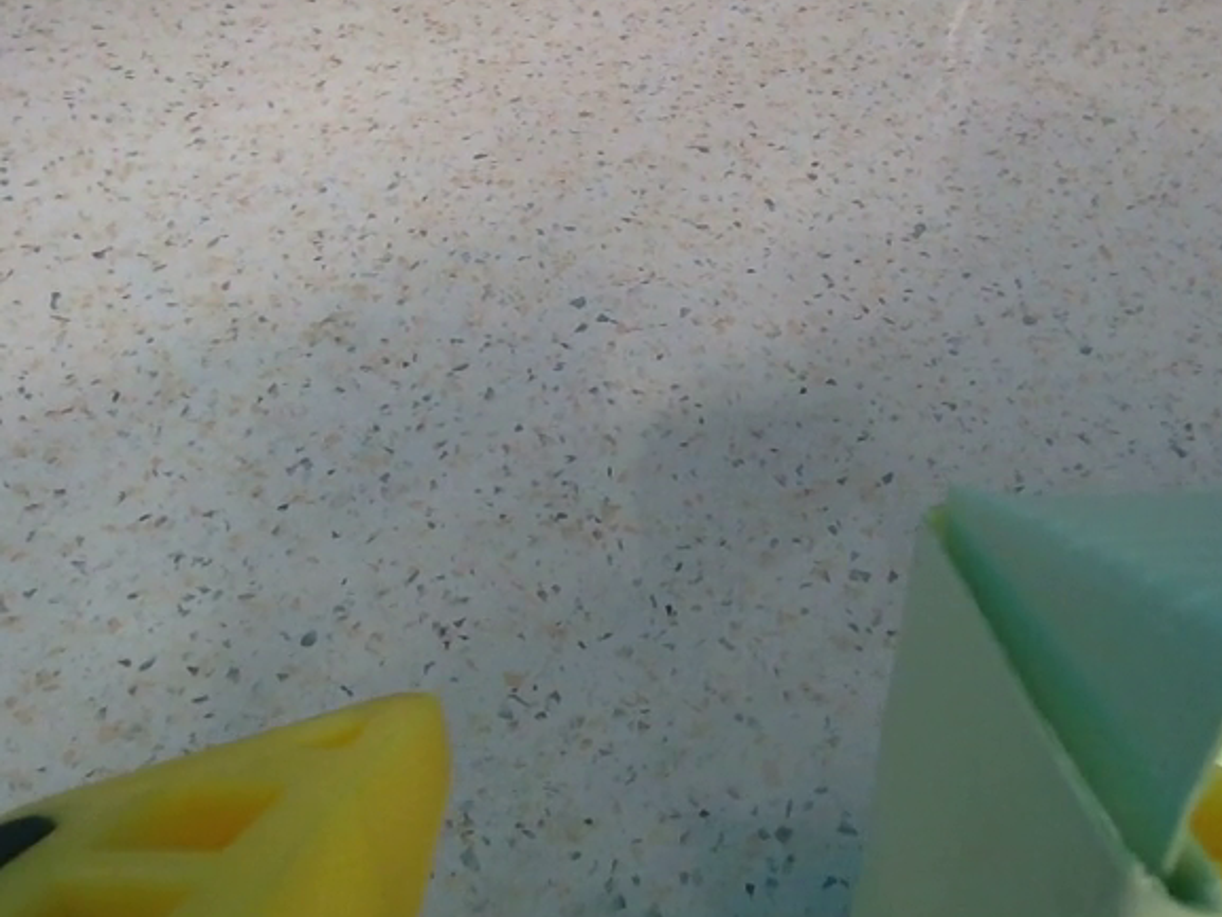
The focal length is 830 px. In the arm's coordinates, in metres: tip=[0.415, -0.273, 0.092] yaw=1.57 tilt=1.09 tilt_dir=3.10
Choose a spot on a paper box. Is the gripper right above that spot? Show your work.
Paper box: pixel (1059, 651)
Going straight down, the gripper lands at: (654, 851)
Offset right in the picture ≈ 0.024 m
Offset up in the picture ≈ -0.004 m
Picture right, in the arm's axes = (cos(yaw), sin(yaw)) = (cos(1.57), sin(1.57)) = (0.001, 1.000)
Picture up, in the arm's axes = (-sin(yaw), cos(yaw)) = (-1.000, 0.001)
Move = offset right × picture right + offset up × picture up = 0.024 × (0.001, 1.000) + (-0.004) × (-1.000, 0.001) = (0.004, 0.024) m
New position = tip + move = (0.415, -0.273) + (0.004, 0.024) = (0.419, -0.249) m
Length of the move = √(0.004² + 0.024²) = 0.024 m
Lined up (within 0.02 m)? 0.024 ≥ 0.02, so no
